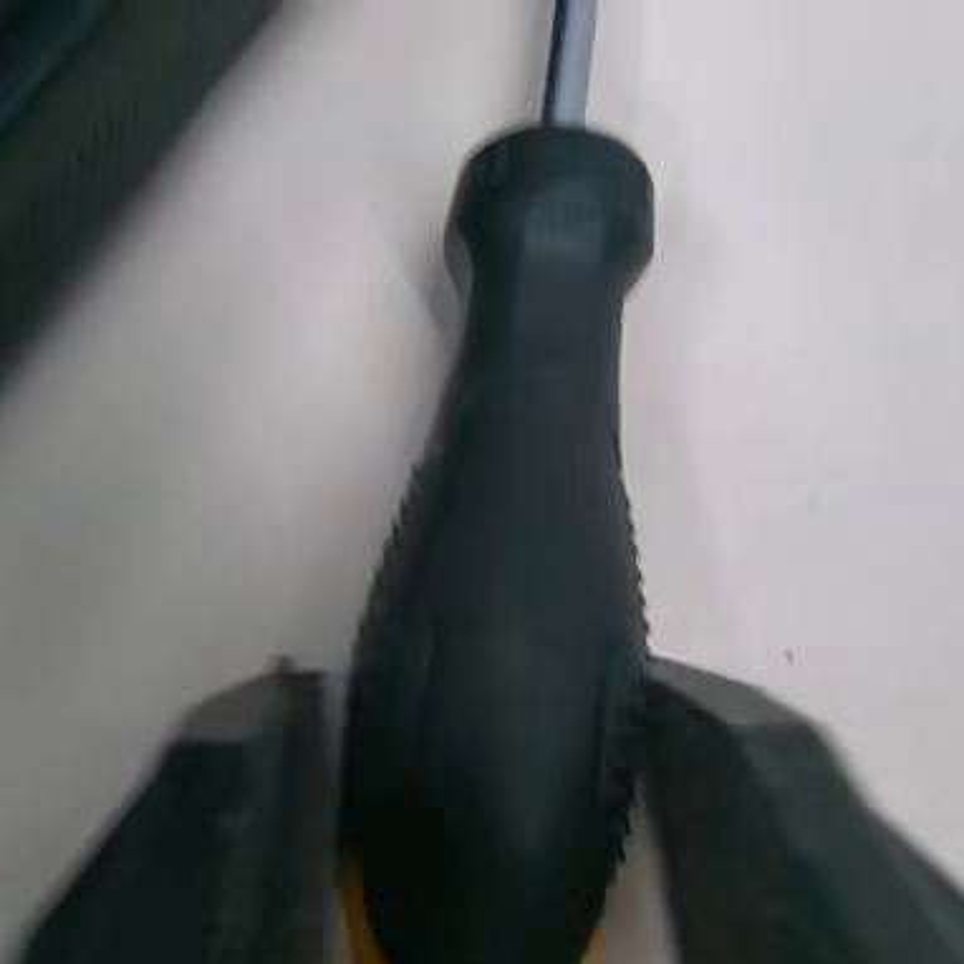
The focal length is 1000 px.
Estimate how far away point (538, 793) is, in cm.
8.1
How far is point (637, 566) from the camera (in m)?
0.096
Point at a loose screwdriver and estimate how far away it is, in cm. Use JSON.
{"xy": [503, 581], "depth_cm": 8.6}
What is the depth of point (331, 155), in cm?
11.5
